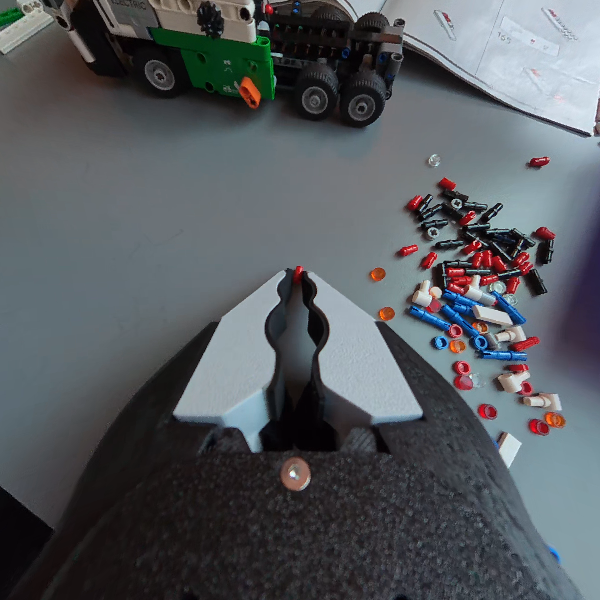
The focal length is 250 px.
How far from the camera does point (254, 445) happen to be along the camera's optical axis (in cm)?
13.0

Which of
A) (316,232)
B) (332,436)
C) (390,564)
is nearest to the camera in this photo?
(390,564)

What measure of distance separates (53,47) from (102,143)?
105 millimetres

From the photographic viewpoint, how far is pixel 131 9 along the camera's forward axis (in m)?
0.138

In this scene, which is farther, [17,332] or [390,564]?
[17,332]

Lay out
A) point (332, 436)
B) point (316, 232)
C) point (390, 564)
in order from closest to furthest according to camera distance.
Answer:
point (390, 564), point (332, 436), point (316, 232)

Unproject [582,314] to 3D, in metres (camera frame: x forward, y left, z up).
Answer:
(0.154, -0.173, -0.009)

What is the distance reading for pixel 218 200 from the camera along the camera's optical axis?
0.546 feet

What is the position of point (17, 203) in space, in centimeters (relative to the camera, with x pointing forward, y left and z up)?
(16.0, 18.0, 6.1)

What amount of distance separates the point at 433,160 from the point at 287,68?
0.393ft

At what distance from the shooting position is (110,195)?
0.164 m

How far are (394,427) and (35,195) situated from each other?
0.785 ft

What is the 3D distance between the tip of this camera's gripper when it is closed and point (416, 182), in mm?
108

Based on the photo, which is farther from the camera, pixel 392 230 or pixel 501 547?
pixel 392 230

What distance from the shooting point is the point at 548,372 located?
0.144 metres

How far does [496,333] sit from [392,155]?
0.136 m

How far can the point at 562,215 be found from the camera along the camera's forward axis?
172mm

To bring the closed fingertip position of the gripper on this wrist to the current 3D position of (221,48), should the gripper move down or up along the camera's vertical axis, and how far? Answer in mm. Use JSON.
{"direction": "up", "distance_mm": 134}

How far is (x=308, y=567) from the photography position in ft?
0.128

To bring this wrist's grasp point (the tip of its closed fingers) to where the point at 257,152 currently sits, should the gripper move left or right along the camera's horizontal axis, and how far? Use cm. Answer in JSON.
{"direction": "left", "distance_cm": 2.9}

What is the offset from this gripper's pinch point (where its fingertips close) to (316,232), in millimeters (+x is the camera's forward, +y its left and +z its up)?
(11, -11, 28)

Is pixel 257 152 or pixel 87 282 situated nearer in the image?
pixel 87 282

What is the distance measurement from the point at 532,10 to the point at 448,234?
0.238 m

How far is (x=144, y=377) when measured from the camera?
136mm

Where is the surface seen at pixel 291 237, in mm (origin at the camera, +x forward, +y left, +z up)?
(162, 6, 40)

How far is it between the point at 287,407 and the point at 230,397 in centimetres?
7.5

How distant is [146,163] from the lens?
0.564 ft
